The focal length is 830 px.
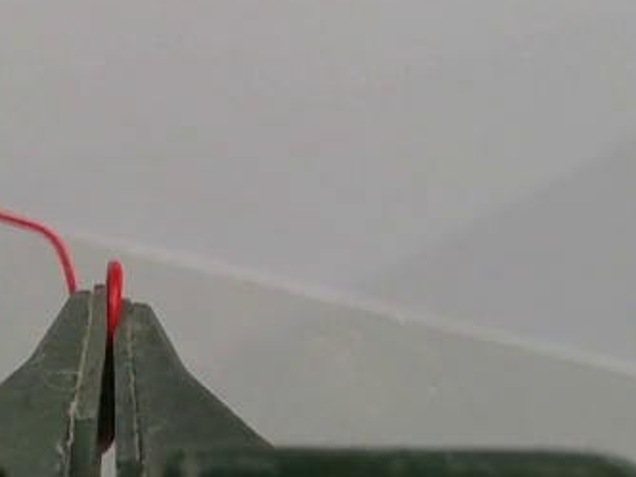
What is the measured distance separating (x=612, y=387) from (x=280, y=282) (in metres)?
0.24

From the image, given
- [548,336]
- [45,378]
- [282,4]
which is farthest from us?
[548,336]

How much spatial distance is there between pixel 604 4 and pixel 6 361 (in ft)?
1.73

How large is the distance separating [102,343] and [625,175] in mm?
556

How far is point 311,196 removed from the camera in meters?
0.63

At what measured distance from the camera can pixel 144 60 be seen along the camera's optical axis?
61.9cm

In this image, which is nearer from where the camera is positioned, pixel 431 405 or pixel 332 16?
pixel 332 16

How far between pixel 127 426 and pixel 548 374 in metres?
0.60

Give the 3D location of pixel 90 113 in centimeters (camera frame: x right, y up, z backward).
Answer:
(-17.8, 9.8, -63.1)

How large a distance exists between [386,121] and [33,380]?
1.765 ft

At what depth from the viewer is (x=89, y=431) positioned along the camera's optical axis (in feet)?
0.28

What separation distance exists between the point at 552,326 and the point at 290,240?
0.637ft

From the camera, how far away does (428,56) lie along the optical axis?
0.61 meters

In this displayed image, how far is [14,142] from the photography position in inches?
25.21

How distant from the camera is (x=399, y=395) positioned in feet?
2.17

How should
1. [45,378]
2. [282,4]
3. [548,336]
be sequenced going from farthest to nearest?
1. [548,336]
2. [282,4]
3. [45,378]

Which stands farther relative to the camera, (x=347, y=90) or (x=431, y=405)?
(x=431, y=405)

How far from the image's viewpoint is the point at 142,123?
63.0cm

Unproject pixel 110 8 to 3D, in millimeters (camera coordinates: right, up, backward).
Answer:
(-158, 176, -612)

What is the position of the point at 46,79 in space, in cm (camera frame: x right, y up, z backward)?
(-21.3, 12.7, -62.7)

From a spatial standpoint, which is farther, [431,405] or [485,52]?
[431,405]

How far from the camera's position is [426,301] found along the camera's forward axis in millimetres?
645

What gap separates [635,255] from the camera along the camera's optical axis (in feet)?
2.06
